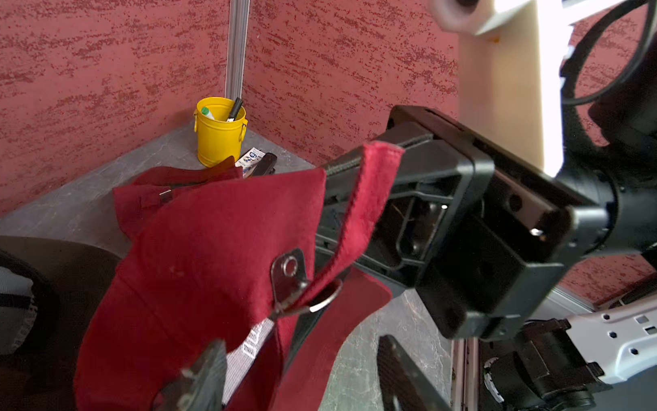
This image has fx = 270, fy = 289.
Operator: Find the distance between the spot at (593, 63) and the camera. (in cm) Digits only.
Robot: 46.9
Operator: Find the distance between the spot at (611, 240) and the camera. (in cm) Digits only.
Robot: 14.4
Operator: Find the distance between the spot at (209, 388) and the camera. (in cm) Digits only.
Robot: 7.7
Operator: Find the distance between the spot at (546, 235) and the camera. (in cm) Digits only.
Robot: 10.4
